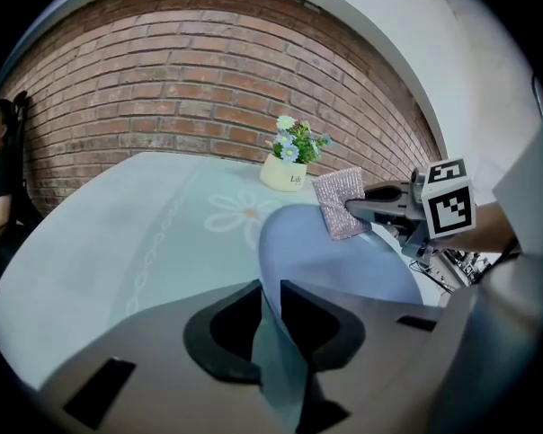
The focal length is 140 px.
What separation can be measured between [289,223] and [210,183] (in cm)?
19.6

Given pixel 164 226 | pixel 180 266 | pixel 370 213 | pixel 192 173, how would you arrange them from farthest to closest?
pixel 192 173, pixel 370 213, pixel 164 226, pixel 180 266

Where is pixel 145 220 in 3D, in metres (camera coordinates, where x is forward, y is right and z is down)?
(0.141, -0.168, 0.005)

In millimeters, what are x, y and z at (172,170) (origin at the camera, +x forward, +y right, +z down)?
(278, -243, -116)

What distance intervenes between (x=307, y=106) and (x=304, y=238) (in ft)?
1.660

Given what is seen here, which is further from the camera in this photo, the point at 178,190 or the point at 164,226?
the point at 178,190

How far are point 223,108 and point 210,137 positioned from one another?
0.105 metres

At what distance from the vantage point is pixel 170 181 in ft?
0.767

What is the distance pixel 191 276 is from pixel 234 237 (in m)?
0.071

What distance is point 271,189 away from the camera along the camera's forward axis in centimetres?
33.3

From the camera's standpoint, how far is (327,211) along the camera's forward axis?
0.229 metres

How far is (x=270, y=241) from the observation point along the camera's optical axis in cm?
15.6

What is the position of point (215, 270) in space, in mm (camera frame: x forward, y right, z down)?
(126, -57, 55)

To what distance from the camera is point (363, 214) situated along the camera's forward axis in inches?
7.73

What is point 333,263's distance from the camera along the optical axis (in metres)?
0.163

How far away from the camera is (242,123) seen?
403 mm

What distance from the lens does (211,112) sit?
35.5 centimetres

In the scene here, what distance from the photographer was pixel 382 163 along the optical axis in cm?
65.7

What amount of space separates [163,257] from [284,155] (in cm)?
25.4

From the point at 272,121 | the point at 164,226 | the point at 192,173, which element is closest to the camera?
the point at 164,226

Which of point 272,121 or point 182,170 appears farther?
point 272,121

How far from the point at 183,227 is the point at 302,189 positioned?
0.335 m
